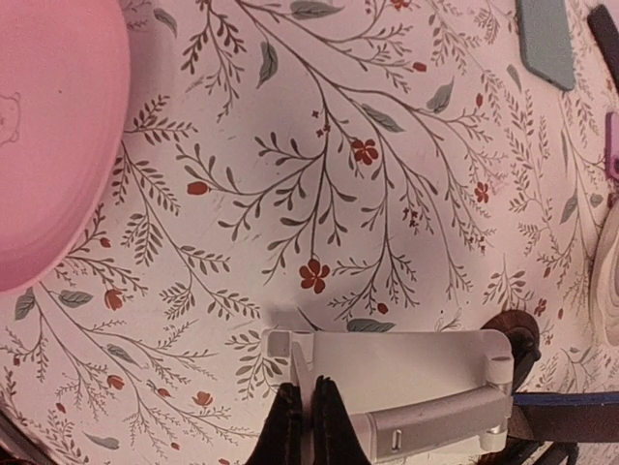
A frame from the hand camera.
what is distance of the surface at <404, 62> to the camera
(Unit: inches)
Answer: Along the camera's viewing axis, the surface at <404, 62> is 7.1 inches out.
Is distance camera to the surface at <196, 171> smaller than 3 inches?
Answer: No.
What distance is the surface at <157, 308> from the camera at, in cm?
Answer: The distance between the lens and the surface at <157, 308> is 16.8 centimeters.
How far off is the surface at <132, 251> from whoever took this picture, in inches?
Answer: Seen from the camera, the surface at <132, 251> lies at a depth of 6.4 inches.
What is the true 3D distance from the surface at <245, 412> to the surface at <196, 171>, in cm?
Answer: The estimated distance from the surface at <196, 171> to the surface at <245, 412> is 14.9 centimeters.
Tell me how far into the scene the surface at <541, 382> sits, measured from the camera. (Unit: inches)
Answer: The z-distance from the camera to the surface at <541, 382> is 9.8 inches.
